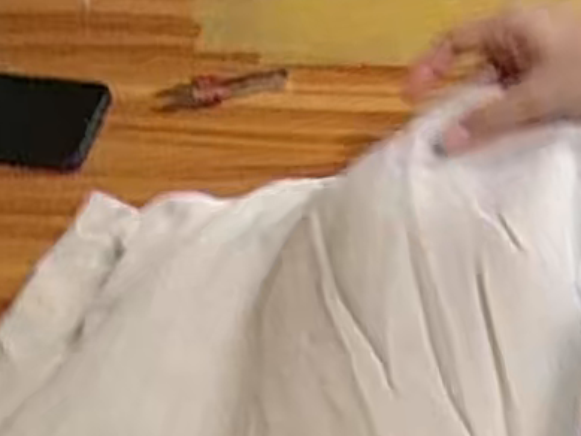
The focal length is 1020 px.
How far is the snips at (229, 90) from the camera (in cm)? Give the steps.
Opposite edges: (155, 102), (289, 74)
Real size ≈ 10.6 cm
Size in pixels = √((289 - 155)² + (102 - 74)²) = 137 px
Depth = focal length · real size / size in pixels = 1020 · 10.6 / 137 = 78.9 cm
